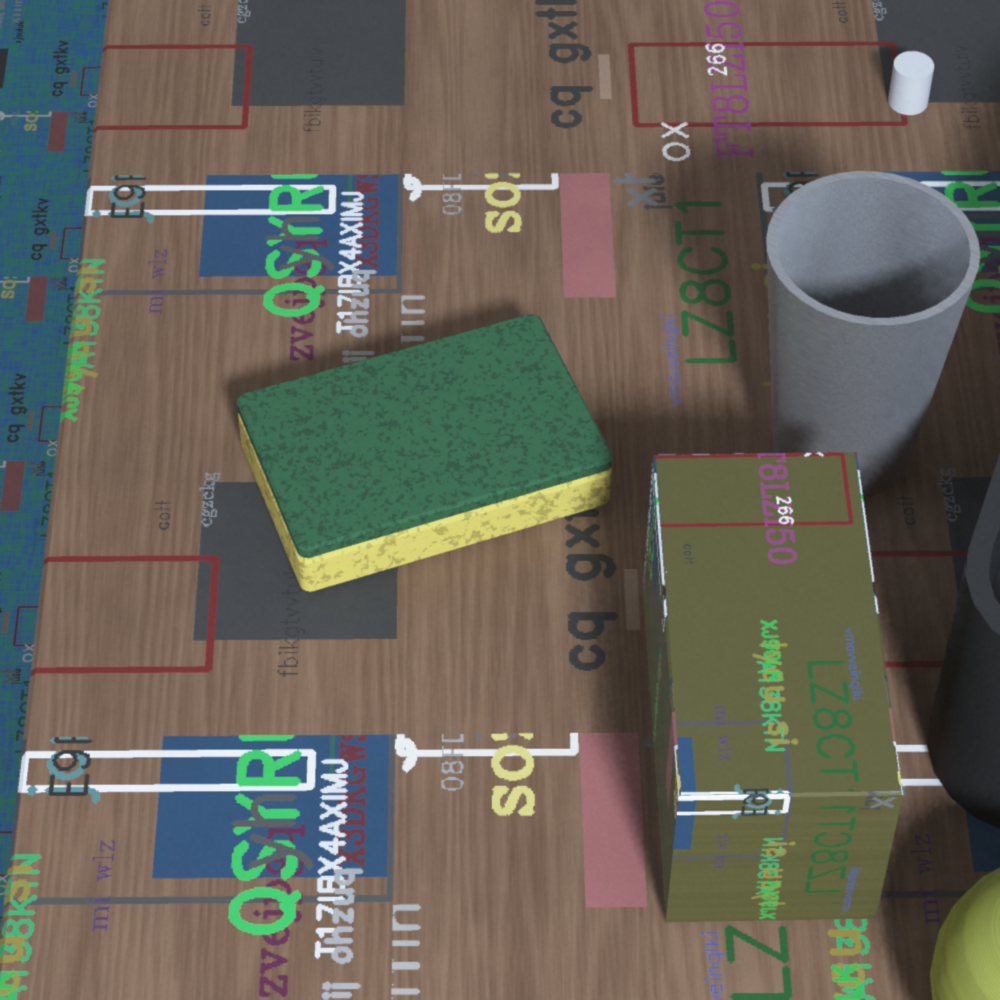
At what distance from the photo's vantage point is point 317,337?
0.968 m

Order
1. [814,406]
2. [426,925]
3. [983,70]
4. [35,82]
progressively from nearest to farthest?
1. [426,925]
2. [814,406]
3. [983,70]
4. [35,82]

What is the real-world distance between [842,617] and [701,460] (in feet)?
0.233

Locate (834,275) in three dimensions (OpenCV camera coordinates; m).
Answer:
(0.111, -0.074, 0.909)

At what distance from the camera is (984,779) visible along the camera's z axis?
829 mm

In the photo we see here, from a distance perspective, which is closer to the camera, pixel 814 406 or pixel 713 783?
pixel 713 783

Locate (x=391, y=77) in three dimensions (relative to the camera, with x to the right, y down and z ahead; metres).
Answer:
(-0.042, -0.162, 1.052)

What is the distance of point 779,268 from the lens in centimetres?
85.5

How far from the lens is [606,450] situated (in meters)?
0.904

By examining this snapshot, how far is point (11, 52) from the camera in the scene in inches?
84.48

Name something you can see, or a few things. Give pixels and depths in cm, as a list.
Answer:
- box [767,689]: 79.0 cm
- cap [911,83]: 102.7 cm

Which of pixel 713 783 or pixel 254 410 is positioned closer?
pixel 713 783

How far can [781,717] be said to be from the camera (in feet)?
2.572

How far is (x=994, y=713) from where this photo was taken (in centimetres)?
80.4

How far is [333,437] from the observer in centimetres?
90.7

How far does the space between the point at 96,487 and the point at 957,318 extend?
29.2 centimetres

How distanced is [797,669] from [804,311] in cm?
12.1

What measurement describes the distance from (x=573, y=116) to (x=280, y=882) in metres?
0.347
